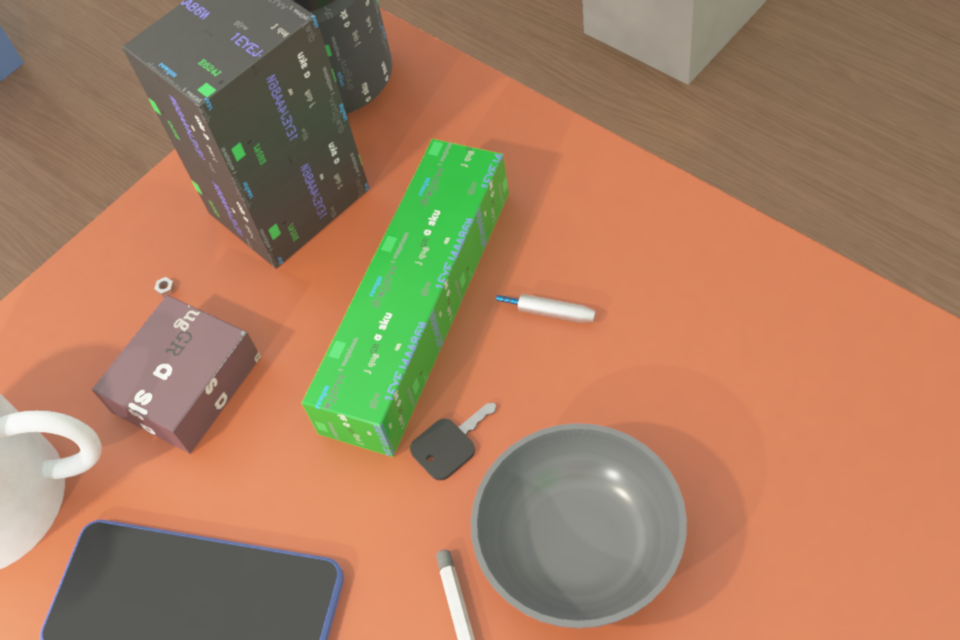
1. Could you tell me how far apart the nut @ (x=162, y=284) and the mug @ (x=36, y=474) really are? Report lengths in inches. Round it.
Roughly 5 inches in a straight line.
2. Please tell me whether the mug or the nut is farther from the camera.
Looks like the nut.
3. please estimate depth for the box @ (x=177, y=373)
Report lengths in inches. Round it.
Its depth is about 23 inches.
